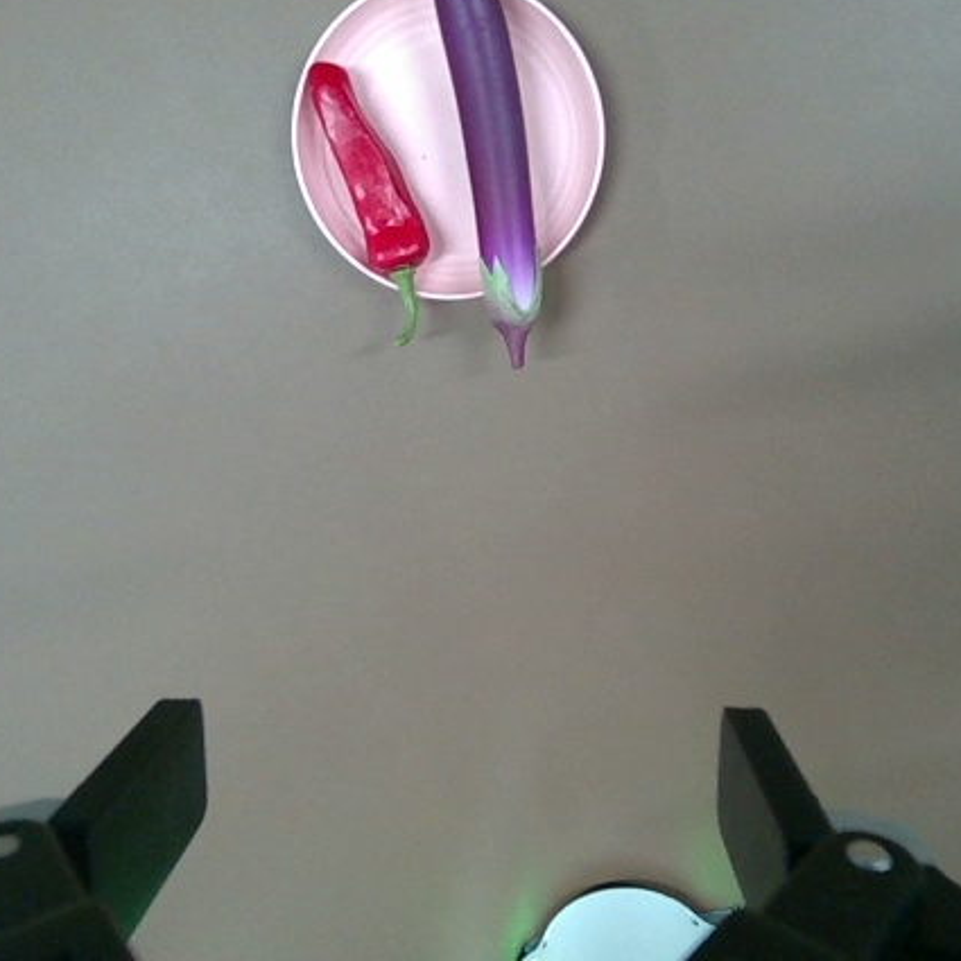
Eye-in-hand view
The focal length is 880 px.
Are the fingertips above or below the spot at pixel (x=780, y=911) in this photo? above
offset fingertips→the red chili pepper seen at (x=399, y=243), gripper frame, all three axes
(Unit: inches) left by 2.6, then up by 5.7, then forward by 15.8
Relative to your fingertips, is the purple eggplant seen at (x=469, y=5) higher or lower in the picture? higher
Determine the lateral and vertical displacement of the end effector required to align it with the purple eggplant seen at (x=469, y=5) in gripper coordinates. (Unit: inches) left by 0.7, then up by 10.7
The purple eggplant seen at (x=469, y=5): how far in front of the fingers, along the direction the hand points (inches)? 13.9
